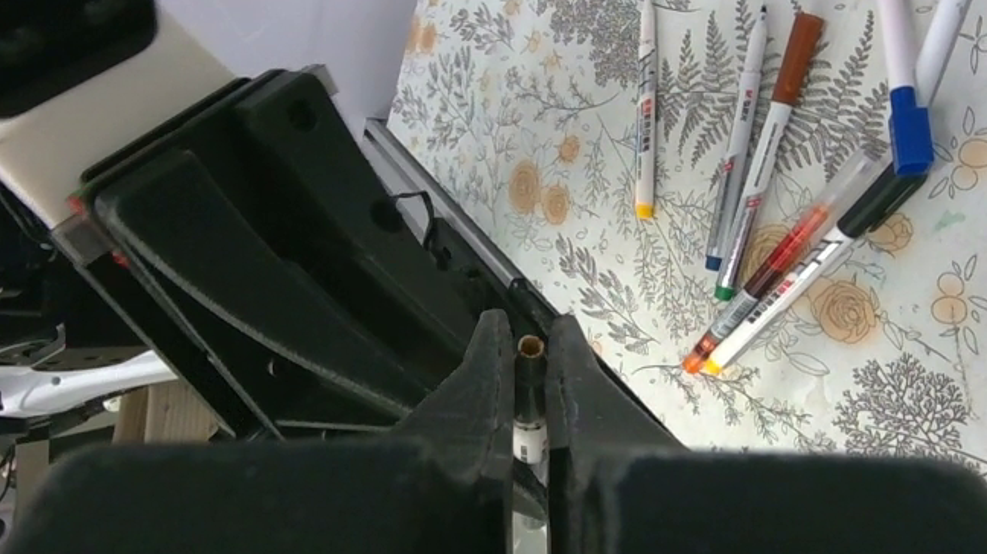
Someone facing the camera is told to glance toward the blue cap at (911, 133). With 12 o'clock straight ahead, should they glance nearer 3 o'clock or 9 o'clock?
9 o'clock
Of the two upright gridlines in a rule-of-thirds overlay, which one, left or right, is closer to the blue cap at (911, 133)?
right
